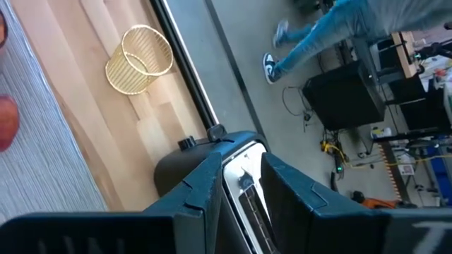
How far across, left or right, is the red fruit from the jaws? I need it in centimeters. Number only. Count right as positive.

-27

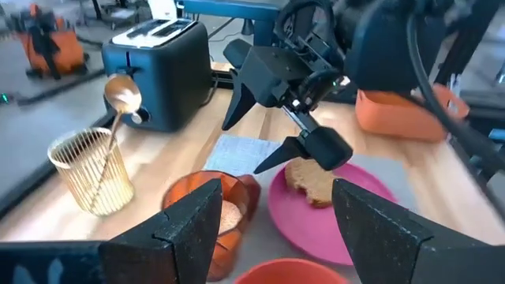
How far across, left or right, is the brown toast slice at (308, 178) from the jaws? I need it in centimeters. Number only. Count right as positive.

+7

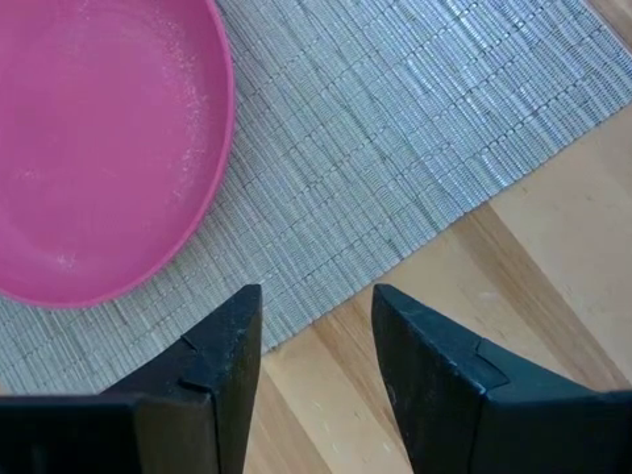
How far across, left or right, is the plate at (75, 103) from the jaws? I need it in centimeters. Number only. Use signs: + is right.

-13

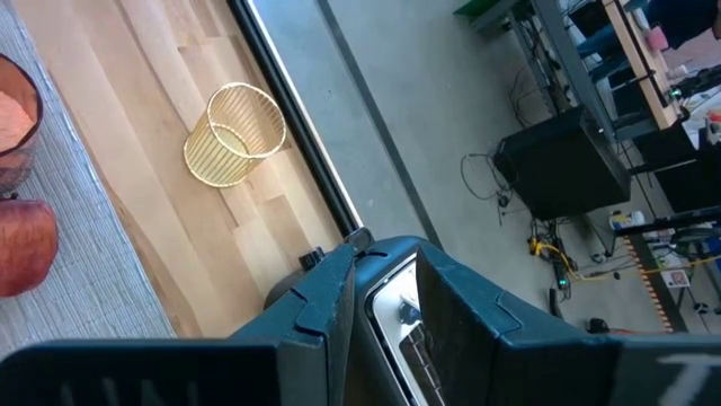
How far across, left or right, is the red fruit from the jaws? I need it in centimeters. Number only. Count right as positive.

-26

